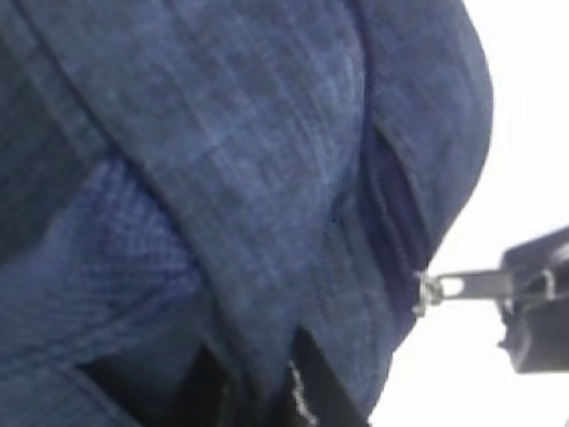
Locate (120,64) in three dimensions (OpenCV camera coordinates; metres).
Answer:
(-0.022, -0.020, 0.098)

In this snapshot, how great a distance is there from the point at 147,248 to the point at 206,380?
20 millimetres

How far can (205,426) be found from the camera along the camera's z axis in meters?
0.087

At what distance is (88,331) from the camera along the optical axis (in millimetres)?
97

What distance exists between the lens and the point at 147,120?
0.321 feet

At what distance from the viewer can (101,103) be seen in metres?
0.098

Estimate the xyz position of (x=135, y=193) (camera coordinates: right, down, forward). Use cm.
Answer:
(-2.0, -0.3, 9.8)

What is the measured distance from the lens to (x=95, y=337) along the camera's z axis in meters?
0.097

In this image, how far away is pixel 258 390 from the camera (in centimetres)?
9.6

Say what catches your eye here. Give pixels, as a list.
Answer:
- cloth (217, 128)

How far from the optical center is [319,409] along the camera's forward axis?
91mm

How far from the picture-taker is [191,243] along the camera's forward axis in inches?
3.79
